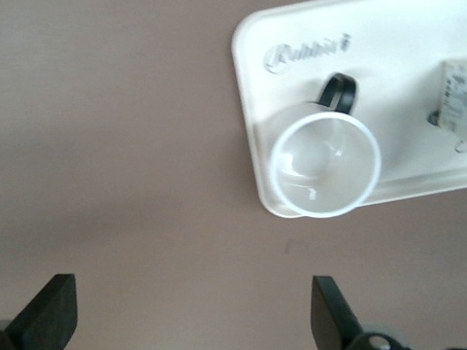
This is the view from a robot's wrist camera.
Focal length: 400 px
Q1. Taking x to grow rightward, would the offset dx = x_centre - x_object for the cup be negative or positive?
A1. Negative

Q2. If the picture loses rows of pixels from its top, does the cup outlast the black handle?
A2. Yes

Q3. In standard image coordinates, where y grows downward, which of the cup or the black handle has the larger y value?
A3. The cup

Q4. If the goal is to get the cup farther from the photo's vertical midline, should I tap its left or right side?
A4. Left

